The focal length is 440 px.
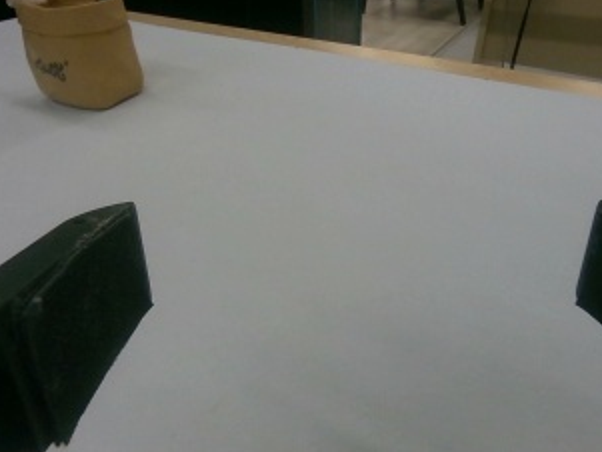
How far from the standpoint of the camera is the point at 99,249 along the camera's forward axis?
76 millimetres

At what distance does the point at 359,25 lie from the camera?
208.0 cm

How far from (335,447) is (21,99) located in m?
0.40

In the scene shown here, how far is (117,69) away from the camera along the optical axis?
1.164 ft

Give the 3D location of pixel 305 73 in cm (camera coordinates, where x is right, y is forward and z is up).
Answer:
(0.5, 41.4, 14.5)

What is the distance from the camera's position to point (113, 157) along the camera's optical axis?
0.30 m

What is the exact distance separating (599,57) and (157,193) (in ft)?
4.93

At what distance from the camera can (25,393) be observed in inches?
2.37

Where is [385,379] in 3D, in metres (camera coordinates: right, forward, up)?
(0.032, 0.161, -0.057)

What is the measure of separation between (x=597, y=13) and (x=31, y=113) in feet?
4.84

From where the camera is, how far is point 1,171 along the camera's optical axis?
0.29 metres

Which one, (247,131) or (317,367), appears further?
(247,131)

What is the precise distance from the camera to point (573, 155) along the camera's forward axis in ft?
0.91

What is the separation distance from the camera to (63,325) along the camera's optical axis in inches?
2.61

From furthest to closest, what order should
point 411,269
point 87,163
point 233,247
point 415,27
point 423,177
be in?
point 415,27, point 87,163, point 423,177, point 233,247, point 411,269

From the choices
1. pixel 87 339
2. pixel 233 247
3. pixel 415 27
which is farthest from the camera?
pixel 415 27

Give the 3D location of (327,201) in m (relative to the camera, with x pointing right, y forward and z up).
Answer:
(0.015, 0.251, 0.014)

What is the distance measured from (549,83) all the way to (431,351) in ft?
1.24

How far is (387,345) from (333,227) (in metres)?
0.08

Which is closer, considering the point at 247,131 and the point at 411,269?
the point at 411,269

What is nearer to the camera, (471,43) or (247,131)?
(247,131)

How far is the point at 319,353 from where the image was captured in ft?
0.56

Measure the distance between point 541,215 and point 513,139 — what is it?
0.294 feet
